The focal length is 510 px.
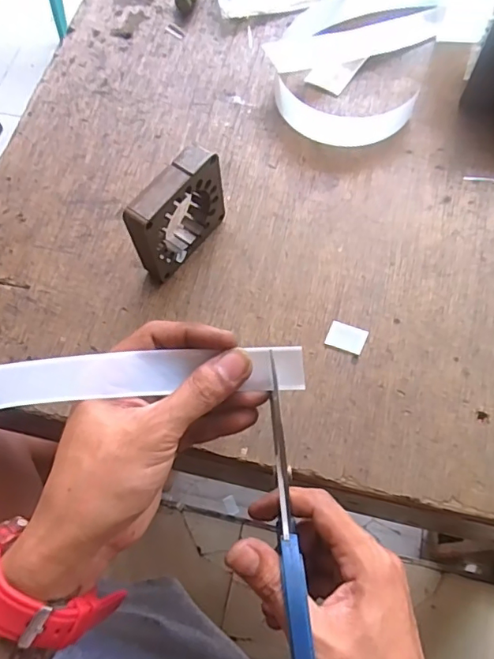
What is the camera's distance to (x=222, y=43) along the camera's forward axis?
477mm

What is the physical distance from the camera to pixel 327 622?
26.3 cm

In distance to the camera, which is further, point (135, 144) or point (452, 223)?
point (135, 144)

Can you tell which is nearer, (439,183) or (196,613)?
(439,183)

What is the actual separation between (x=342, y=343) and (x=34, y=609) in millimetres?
237

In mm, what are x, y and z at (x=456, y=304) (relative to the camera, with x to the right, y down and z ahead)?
(149, -18, 365)

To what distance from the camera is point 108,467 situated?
0.811 feet

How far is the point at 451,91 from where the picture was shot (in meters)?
0.45

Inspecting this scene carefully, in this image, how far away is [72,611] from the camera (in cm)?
25.3

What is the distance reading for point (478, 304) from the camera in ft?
1.20

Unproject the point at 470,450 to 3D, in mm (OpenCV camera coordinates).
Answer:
(141, 76, 323)

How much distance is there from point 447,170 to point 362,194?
0.07 meters

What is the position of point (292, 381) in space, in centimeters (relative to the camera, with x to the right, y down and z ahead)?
(2.6, 2.9, 28.9)

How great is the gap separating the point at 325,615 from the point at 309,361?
0.15m

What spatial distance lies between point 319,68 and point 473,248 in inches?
8.48

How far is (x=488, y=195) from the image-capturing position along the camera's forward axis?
400 mm

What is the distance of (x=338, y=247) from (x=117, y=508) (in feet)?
0.80

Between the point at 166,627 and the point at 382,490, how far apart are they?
241 millimetres

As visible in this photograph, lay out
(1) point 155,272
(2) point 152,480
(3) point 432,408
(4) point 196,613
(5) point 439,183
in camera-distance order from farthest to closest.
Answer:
(4) point 196,613 → (5) point 439,183 → (1) point 155,272 → (3) point 432,408 → (2) point 152,480

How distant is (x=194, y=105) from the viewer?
17.66 inches

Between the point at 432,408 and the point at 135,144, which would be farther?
the point at 135,144

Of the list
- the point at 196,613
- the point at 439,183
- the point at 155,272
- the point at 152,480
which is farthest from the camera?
the point at 196,613

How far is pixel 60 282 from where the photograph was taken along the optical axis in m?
0.38
